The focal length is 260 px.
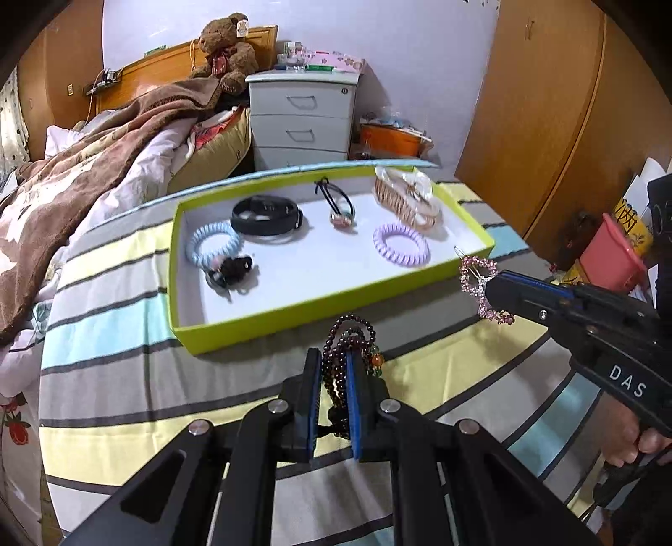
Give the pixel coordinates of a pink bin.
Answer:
(613, 261)

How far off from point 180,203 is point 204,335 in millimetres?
148

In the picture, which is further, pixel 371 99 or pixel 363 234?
pixel 371 99

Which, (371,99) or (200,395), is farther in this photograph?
(371,99)

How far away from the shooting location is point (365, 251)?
228 millimetres

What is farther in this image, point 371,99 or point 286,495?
point 371,99

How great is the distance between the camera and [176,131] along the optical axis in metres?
0.560

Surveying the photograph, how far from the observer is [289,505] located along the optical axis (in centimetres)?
10.7

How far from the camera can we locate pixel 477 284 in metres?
0.141

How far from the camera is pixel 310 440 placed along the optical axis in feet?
0.221

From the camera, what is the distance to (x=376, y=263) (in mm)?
220

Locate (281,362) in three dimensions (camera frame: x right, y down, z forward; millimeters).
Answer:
(-33, 48, 162)

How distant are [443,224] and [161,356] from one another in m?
0.303

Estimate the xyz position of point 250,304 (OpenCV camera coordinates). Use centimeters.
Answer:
(-6.0, 1.1, 18.4)

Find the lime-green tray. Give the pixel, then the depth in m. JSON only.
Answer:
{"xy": [269, 324], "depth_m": 0.159}

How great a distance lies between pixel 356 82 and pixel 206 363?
0.917 m

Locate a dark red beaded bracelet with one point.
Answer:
(350,336)

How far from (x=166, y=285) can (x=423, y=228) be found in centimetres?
24.8

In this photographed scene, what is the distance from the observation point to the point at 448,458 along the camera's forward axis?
61 millimetres

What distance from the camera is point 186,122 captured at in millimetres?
619

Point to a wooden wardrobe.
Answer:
(546,105)
